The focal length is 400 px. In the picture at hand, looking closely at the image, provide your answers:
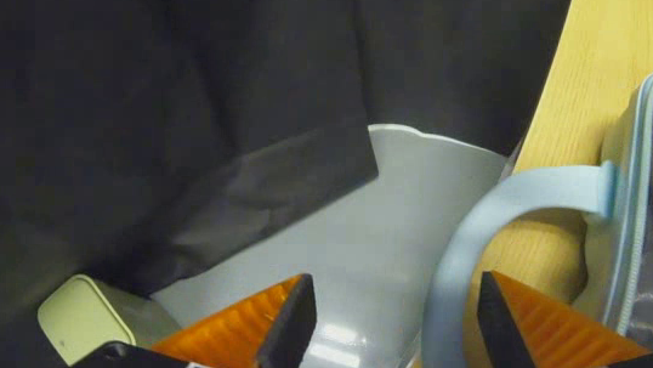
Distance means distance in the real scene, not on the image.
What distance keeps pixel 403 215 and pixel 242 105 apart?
0.472 m

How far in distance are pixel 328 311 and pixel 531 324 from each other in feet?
2.473

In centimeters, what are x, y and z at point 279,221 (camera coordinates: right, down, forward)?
(-10.5, 9.6, 85.8)

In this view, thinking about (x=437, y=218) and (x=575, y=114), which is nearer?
(x=575, y=114)

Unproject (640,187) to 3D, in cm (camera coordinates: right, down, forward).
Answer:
(12.1, 0.7, 11.7)

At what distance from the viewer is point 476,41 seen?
641mm

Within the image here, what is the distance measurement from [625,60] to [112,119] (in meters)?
0.561

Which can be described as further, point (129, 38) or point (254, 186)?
point (254, 186)

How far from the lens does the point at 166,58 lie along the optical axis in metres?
0.447

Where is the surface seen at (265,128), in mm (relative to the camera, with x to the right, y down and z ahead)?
(-111, -110, 683)

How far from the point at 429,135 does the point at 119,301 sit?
83.4cm

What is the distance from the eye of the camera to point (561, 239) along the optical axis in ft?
0.554

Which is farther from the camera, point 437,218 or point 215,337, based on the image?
point 437,218

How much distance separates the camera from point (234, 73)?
0.555 m

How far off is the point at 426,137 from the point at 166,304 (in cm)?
78.4

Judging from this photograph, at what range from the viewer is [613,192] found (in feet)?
0.445

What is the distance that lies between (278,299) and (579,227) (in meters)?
0.152

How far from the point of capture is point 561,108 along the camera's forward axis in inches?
8.41

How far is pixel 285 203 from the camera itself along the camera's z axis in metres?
0.847

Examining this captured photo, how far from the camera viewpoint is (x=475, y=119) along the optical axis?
33.63 inches

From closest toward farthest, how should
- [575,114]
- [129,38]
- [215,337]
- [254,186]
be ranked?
[215,337] < [575,114] < [129,38] < [254,186]

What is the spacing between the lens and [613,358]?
0.068 metres

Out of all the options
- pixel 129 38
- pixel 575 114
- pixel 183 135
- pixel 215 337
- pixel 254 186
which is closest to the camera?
pixel 215 337
